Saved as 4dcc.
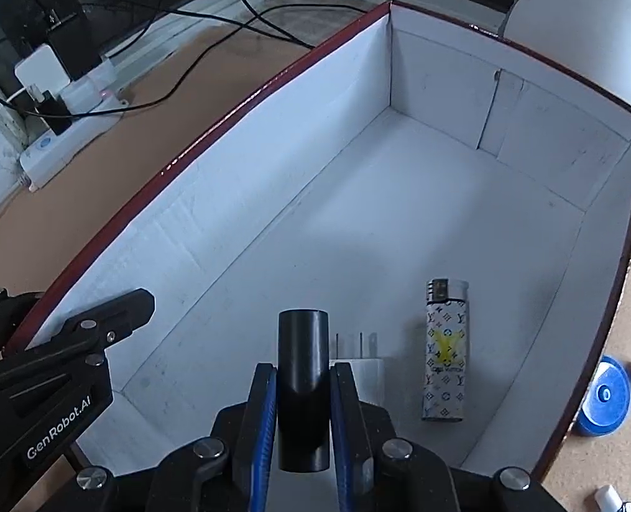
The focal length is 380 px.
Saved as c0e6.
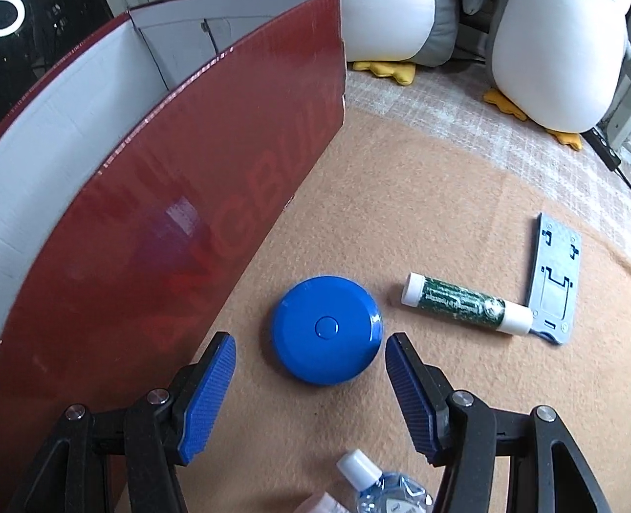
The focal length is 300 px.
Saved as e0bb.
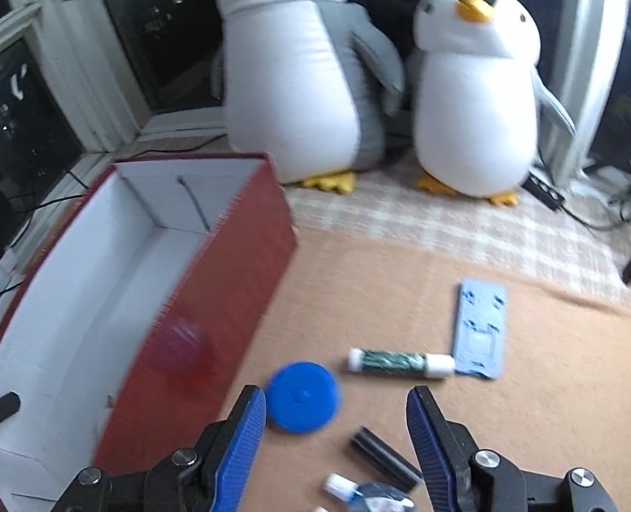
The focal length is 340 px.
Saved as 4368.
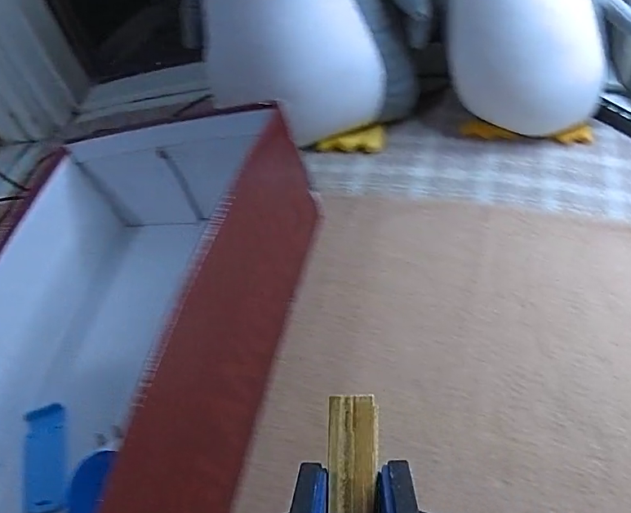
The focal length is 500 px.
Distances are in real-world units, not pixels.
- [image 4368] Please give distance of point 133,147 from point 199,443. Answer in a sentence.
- The distance separating point 133,147 and point 199,443 is roughly 8.9 inches.
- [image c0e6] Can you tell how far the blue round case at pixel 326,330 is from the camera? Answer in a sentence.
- The depth of the blue round case at pixel 326,330 is 5.1 inches.
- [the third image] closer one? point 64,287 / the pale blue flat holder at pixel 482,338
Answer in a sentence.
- The nearer to the camera, of point 64,287 and the pale blue flat holder at pixel 482,338, is the pale blue flat holder at pixel 482,338.
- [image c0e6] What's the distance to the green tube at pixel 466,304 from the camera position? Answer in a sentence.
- Looking through the camera, the green tube at pixel 466,304 is about 5.0 inches away.
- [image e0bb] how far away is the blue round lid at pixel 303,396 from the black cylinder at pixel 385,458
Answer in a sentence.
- The estimated distance from the blue round lid at pixel 303,396 to the black cylinder at pixel 385,458 is 2.7 inches.
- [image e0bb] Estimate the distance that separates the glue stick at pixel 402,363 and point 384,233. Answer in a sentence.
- Between the glue stick at pixel 402,363 and point 384,233, the distance is 5.2 inches.
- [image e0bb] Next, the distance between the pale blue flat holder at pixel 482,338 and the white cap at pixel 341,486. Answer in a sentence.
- The vector from the pale blue flat holder at pixel 482,338 to the white cap at pixel 341,486 has a length of 5.6 inches.
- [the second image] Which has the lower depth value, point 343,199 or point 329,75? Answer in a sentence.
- For point 343,199 versus point 329,75, closer to the camera is point 329,75.
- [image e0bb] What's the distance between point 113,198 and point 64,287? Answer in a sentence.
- Point 113,198 and point 64,287 are 4.0 inches apart.
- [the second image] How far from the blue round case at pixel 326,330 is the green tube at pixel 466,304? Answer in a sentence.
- The 3D distance between the green tube at pixel 466,304 and the blue round case at pixel 326,330 comes to 2.6 inches.
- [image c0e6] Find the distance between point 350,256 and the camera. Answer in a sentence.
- The z-distance from the camera to point 350,256 is 6.2 inches.
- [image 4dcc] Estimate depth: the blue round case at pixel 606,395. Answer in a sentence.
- The distance between the camera and the blue round case at pixel 606,395 comes out to 6.6 inches.
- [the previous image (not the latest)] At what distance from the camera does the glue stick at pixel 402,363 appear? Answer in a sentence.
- From the lens, the glue stick at pixel 402,363 is about 8.2 inches away.
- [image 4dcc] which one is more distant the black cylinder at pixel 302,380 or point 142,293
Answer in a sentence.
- Between the black cylinder at pixel 302,380 and point 142,293, the greater distance from the camera belongs to point 142,293.
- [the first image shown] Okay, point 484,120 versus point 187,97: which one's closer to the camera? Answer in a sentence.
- Comparing point 484,120 and point 187,97, the smaller distance from the camera belongs to point 484,120.
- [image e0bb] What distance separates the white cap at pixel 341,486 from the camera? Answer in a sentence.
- Measured from the camera, the white cap at pixel 341,486 is 6.6 inches away.
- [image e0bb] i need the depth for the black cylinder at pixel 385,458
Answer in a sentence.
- The estimated depth of the black cylinder at pixel 385,458 from the camera is 6.8 inches.
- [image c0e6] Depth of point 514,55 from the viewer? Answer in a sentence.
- Measured from the camera, point 514,55 is 6.2 inches away.
